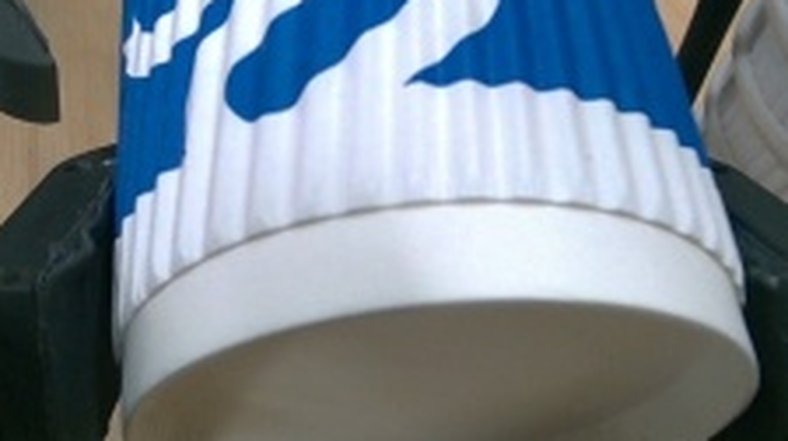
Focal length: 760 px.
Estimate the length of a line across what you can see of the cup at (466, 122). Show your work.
Actual span ≈ 5.4 cm
Edges: (120, 122), (691, 122)
Span in the image = 691 - 120 = 571 px
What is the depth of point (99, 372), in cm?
7.5
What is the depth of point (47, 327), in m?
0.065
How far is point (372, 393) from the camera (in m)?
0.071
